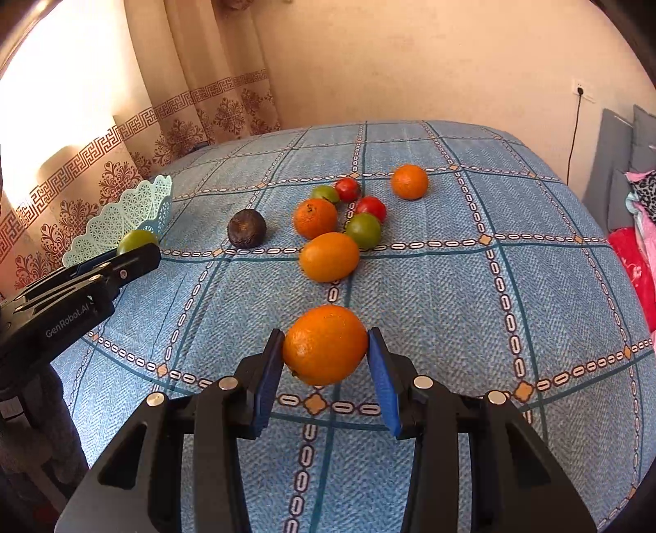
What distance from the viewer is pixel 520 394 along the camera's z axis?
0.101m

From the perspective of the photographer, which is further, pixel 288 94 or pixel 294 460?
pixel 288 94

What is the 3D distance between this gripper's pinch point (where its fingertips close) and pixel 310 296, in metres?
0.060

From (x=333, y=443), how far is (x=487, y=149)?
401mm

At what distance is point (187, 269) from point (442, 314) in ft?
0.773

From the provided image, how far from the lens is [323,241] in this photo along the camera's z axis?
177 millimetres

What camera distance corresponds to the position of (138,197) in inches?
12.19

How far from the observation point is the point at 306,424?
12.3 cm

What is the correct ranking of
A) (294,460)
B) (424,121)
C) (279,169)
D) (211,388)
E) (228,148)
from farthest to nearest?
(228,148) > (424,121) > (279,169) > (294,460) > (211,388)

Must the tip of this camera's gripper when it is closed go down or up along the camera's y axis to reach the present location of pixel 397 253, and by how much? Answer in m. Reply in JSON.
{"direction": "up", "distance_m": 0.050}

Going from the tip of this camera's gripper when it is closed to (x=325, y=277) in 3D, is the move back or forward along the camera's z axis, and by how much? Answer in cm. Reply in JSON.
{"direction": "forward", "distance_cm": 5.0}

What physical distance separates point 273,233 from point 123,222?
0.284 meters

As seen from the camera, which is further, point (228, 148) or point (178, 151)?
point (178, 151)

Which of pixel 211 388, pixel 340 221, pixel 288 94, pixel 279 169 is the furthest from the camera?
pixel 288 94

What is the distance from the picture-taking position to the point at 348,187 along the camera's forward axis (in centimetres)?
24.6

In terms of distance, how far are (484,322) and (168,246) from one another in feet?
1.061

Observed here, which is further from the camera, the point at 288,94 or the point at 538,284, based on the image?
the point at 288,94

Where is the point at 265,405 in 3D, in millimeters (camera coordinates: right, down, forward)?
(-21, 46, 75)

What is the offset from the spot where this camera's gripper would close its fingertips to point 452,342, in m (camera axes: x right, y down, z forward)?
(0.077, 0.008, 0.009)

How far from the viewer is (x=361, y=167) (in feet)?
0.996

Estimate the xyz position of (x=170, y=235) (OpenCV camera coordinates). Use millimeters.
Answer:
(-198, -45, 277)

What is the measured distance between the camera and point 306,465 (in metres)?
0.106

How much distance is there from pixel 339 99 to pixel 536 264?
1079 millimetres

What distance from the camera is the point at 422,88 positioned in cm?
79.9

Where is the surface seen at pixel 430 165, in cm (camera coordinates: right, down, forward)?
(13.2, -13.2, 27.9)

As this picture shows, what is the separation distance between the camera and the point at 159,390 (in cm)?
14.5

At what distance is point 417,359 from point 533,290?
0.105m
